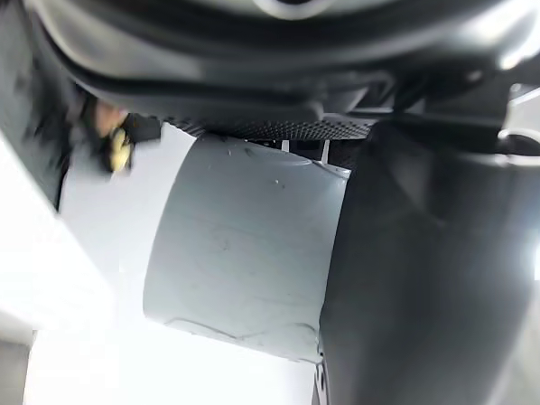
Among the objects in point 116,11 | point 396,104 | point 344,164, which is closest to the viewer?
point 116,11

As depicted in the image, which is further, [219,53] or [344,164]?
[344,164]

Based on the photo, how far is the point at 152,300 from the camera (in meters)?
0.064

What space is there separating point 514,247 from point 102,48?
6.7 centimetres

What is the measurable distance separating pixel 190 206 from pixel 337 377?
50 mm

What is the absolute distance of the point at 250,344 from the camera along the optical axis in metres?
0.061

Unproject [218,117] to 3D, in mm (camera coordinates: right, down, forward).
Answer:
(-11, -19, 61)

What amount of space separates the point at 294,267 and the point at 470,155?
3.9 centimetres

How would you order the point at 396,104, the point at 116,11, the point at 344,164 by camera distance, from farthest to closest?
the point at 344,164 > the point at 396,104 > the point at 116,11

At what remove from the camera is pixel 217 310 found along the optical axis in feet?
0.200

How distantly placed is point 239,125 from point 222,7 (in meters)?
0.032

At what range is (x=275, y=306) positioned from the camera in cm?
5.9

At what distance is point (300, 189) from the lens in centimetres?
6.6

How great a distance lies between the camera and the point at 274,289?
0.060 m

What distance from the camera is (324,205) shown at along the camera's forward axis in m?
0.063

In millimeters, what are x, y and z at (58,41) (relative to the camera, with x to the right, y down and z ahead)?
(-47, -36, 62)

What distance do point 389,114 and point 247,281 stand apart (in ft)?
0.159

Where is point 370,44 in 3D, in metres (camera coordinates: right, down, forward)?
(0.016, -0.025, 0.043)

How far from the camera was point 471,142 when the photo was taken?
0.151ft

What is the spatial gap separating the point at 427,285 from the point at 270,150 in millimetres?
50

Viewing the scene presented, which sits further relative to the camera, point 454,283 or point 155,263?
point 155,263

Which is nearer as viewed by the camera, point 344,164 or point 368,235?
point 368,235

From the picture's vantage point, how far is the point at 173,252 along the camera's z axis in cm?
6.9
